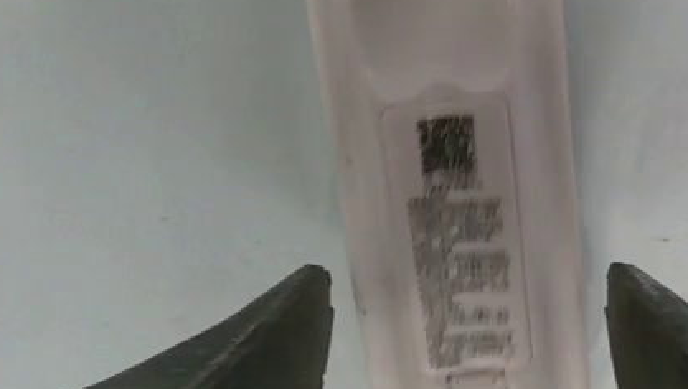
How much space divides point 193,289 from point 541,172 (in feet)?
0.280

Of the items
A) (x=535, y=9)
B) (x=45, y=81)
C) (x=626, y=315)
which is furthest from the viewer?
(x=45, y=81)

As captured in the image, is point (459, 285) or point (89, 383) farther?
point (89, 383)

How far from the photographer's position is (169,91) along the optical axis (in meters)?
0.165

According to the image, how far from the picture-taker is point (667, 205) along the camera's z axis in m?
0.154

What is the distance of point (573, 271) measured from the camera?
16.0 centimetres

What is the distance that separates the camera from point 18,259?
17.9cm

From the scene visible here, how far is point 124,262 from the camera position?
0.175 meters

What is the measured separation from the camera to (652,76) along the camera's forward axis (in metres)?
0.149

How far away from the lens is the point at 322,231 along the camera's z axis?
0.167 metres

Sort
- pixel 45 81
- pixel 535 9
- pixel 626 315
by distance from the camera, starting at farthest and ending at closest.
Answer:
pixel 45 81 > pixel 535 9 > pixel 626 315

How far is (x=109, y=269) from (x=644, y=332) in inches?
4.79

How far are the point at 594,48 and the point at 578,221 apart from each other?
0.129ft

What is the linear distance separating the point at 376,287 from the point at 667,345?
76 millimetres

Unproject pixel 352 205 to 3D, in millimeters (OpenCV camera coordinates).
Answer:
(2, 2, 156)

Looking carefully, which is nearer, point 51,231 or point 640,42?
point 640,42

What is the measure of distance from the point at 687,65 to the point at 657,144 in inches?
0.73

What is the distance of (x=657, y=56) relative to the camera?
5.81 inches

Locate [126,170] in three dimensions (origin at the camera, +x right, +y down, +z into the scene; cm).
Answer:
(-4.8, -0.5, 17.0)

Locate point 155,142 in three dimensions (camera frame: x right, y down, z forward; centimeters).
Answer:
(-4.1, -1.2, 16.8)

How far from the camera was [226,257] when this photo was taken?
0.171 metres

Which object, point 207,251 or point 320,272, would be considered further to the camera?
point 207,251
